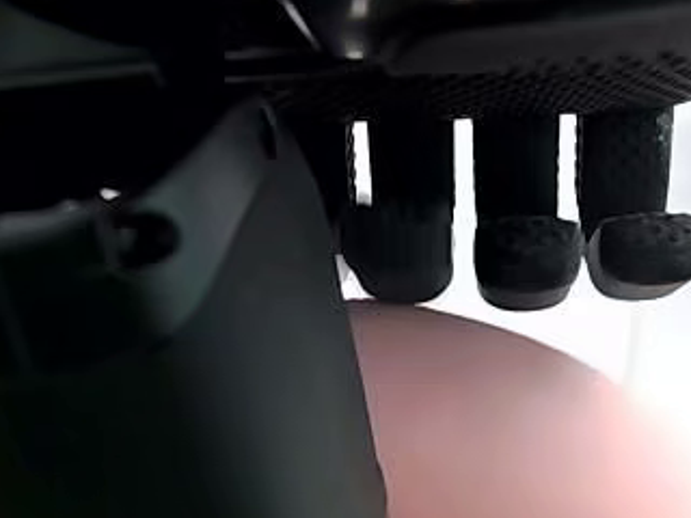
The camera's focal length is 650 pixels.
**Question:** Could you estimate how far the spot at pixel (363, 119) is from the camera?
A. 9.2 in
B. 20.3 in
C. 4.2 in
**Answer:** C

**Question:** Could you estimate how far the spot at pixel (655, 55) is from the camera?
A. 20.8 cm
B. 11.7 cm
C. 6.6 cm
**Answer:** C

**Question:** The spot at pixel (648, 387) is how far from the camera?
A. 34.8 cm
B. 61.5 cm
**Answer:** A

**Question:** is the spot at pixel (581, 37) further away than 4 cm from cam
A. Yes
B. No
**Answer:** A

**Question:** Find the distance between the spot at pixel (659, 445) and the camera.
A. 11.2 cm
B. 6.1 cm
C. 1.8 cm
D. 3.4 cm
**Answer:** A

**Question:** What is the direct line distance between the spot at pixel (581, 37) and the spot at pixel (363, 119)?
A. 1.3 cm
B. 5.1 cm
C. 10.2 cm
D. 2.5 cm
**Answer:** B

